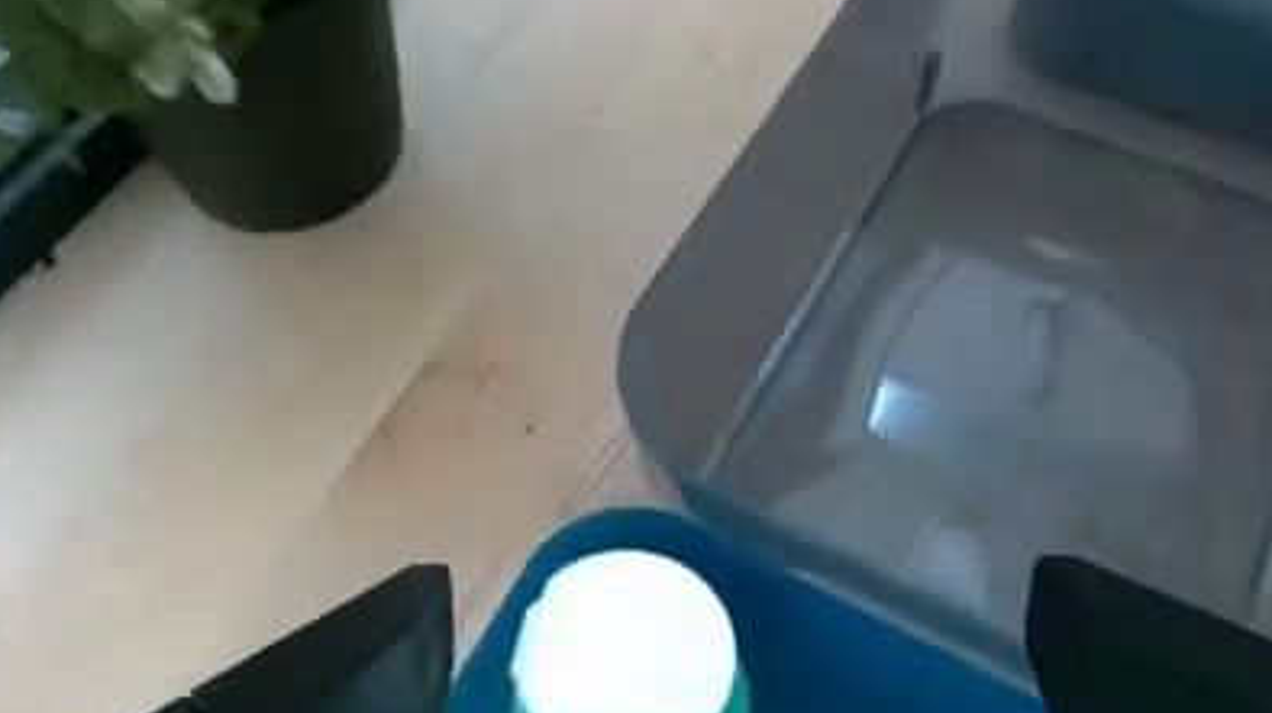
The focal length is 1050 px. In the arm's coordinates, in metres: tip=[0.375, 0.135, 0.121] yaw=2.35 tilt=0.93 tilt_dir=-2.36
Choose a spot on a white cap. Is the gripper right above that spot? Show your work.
White cap: at (631, 666)
Where the gripper would land: (722, 655)
Offset right in the picture ≈ -0.011 m
Offset up in the picture ≈ -0.001 m
Picture right, in the arm's axes = (cos(yaw), sin(yaw)) = (cos(2.35), sin(2.35)) = (-0.703, 0.711)
Picture up, in the arm's axes = (-sin(yaw), cos(yaw)) = (-0.711, -0.703)
Move = offset right · picture right + offset up · picture up = -0.011 · (-0.703, 0.711) + (-0.001) · (-0.711, -0.703) = (0.008, -0.007) m
Target = tip + move = (0.375, 0.135) + (0.008, -0.007) = (0.383, 0.128) m
Length of the move = √(0.008² + (-0.007)²) = 0.011 m
Lined up (within 0.02 m)? 0.011 < 0.02, so yes
